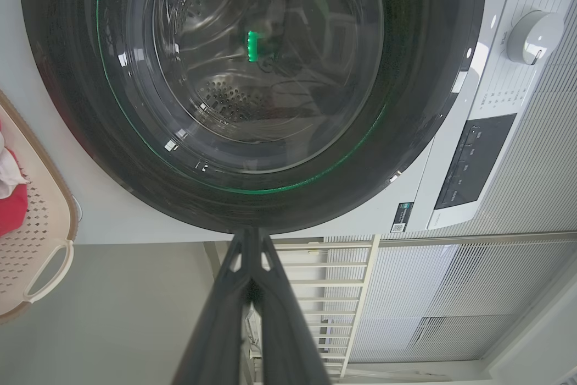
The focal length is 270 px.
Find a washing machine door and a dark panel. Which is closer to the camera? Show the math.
Washing machine door: pixel (415, 110), depth ≈ 31.5 cm
Dark panel: pixel (473, 159), depth ≈ 40.6 cm
Compare the depths: 31.5 < 40.6
Answer: washing machine door
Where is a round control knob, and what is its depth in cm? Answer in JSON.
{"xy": [531, 34], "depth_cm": 28.9}
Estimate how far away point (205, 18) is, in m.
0.347
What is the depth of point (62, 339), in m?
0.595
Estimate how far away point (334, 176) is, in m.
0.380
